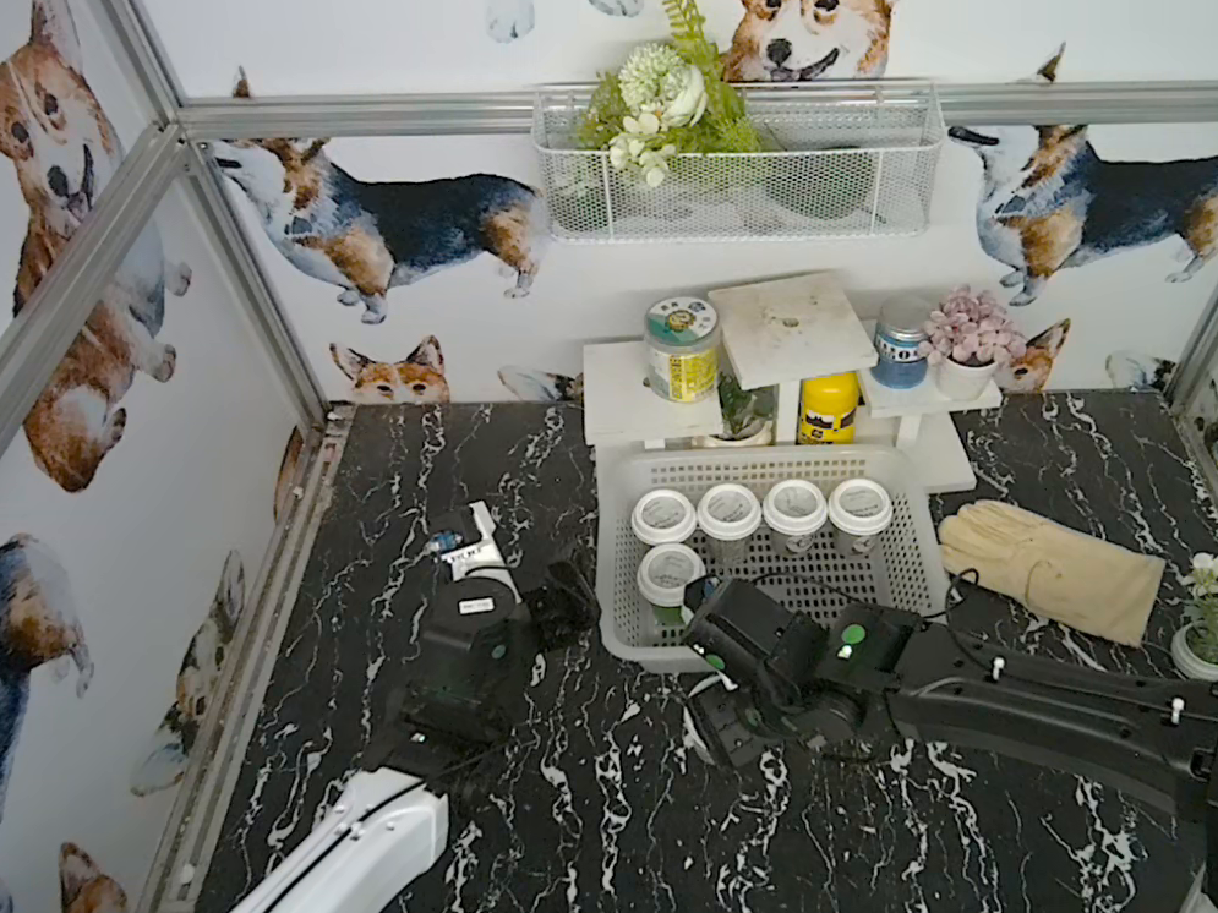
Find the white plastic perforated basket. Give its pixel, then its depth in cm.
(908, 567), 98.7 cm
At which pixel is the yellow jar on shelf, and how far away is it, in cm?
(829, 408), 109.9 cm
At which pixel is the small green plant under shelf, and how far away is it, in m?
(743, 410), 1.124 m
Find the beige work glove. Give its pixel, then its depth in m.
(1028, 552), 1.077 m
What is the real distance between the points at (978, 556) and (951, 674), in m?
0.55
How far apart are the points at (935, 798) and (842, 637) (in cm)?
38.0
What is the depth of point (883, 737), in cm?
58.2
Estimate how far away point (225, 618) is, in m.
1.05
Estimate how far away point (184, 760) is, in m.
0.96
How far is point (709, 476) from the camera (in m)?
1.06
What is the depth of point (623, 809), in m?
0.89
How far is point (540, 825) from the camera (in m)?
0.88
